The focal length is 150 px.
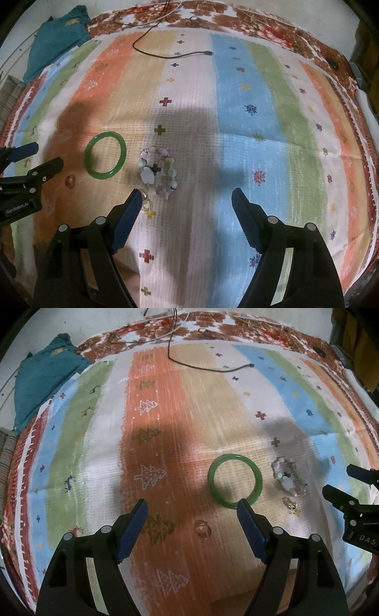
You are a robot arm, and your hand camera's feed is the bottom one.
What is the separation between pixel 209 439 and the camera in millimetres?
204

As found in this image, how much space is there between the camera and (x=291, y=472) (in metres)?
0.18

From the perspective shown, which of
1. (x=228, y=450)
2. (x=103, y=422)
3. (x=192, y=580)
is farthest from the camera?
(x=103, y=422)

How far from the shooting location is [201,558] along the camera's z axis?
141mm

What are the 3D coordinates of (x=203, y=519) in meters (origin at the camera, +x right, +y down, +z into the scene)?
(0.014, 0.065, 0.161)

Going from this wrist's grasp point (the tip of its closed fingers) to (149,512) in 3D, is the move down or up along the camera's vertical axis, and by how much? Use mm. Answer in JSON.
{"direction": "down", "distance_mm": 23}

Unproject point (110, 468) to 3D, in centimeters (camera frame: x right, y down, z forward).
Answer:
(-11.5, 0.6, 18.3)

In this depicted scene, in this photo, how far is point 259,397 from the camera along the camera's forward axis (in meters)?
0.24

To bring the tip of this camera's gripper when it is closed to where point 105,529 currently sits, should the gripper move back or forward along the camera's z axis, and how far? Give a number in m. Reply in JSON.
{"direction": "back", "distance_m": 0.061}

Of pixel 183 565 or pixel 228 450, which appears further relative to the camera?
pixel 228 450

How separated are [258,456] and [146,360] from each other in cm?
35.8

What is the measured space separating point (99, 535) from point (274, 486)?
0.20 metres

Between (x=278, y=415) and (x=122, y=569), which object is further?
(x=278, y=415)

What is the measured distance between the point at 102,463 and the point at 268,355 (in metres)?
0.56

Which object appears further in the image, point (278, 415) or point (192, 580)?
point (278, 415)

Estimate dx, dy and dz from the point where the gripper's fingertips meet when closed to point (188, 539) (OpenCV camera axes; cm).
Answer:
(-0.4, 5.1, 2.0)

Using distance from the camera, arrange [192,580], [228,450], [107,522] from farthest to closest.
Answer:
1. [228,450]
2. [107,522]
3. [192,580]

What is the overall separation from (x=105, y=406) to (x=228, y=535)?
11.89 inches

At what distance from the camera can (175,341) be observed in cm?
35.3

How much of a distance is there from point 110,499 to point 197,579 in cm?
14.7

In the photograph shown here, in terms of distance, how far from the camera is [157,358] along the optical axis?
299 mm

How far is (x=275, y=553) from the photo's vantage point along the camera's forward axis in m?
0.05

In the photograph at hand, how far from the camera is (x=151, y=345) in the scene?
0.35 metres

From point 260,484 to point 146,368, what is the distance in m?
0.34

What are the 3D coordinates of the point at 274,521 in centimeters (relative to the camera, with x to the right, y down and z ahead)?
(10.8, 7.4, 15.7)

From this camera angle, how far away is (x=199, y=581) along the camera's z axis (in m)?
0.13

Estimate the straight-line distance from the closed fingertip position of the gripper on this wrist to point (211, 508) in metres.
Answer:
0.05
